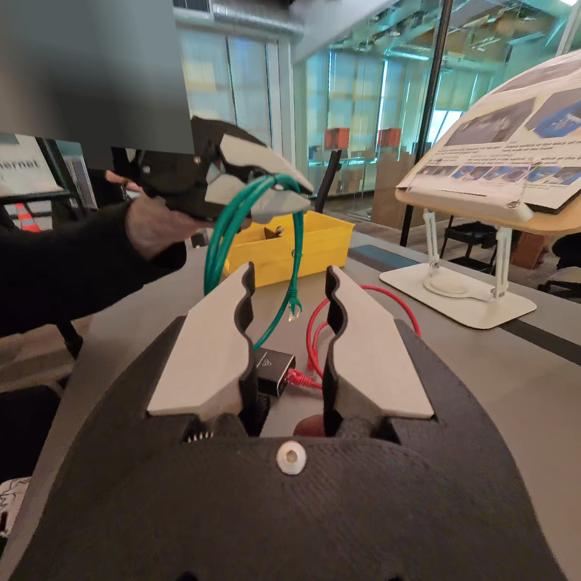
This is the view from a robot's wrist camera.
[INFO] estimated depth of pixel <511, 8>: 128.9 in.
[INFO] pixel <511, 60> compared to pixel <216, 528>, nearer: Pixel <216, 528>.
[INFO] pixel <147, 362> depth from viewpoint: 2.9 in.
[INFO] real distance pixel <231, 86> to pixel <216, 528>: 229.4 in.
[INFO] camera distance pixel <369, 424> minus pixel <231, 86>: -170.5 in.
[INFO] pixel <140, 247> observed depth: 11.4 in.
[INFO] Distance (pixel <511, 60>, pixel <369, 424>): 249.0 in.
